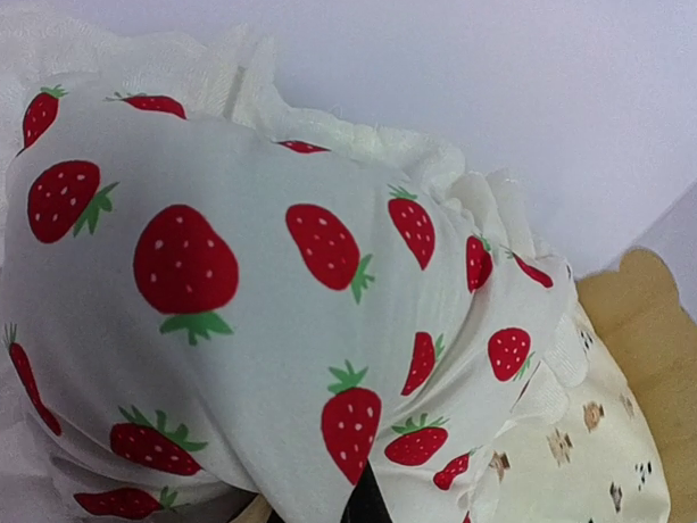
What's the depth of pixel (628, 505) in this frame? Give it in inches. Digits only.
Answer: 9.5
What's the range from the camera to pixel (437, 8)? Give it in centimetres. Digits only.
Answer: 30.6
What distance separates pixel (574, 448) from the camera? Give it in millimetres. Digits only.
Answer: 262
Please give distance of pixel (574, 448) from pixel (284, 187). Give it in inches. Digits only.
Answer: 12.9
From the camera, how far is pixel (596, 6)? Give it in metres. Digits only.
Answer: 0.303
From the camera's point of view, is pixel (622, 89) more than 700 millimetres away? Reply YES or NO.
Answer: NO
